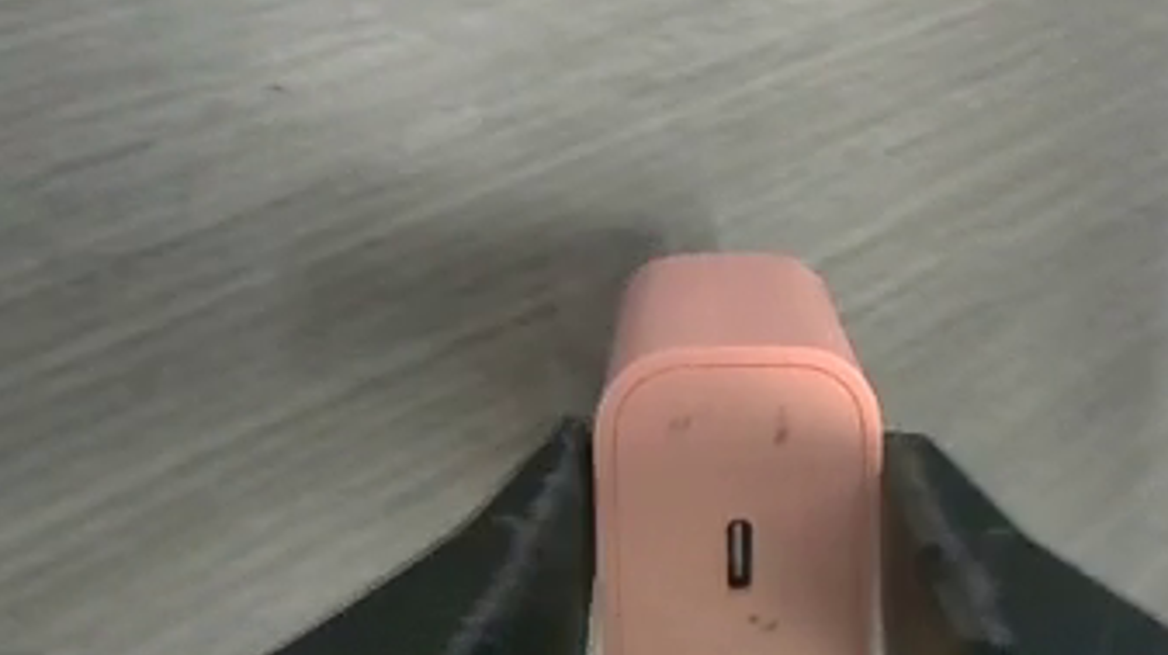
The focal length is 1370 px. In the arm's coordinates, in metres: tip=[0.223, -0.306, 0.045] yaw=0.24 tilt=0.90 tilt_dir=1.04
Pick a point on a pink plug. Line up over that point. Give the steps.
Pink plug: pixel (739, 556)
Where the gripper would land: (572, 378)
Error right in the picture ~ -0.011 m (as if seen from straight overhead; perspective puts the point's pixel right of the landing spot)
Error up in the picture ~ -0.003 m
Picture right, in the arm's axes = (cos(yaw), sin(yaw)) = (cos(0.24), sin(0.24)) = (0.971, 0.238)
Picture up, in the arm's axes = (-sin(yaw), cos(yaw)) = (-0.238, 0.971)
Move = error right * picture right + error up * picture up = -0.011 * (0.971, 0.238) + (-0.003) * (-0.238, 0.971) = (-0.010, -0.006) m
Goal = tip + move = (0.223, -0.306) + (-0.010, -0.006) = (0.213, -0.312) m
Distance to move = sqrt((-0.010)**2 + (-0.006)**2) = 0.012 m
Already lined up (within 0.02 m)? 0.012 < 0.02, so yes
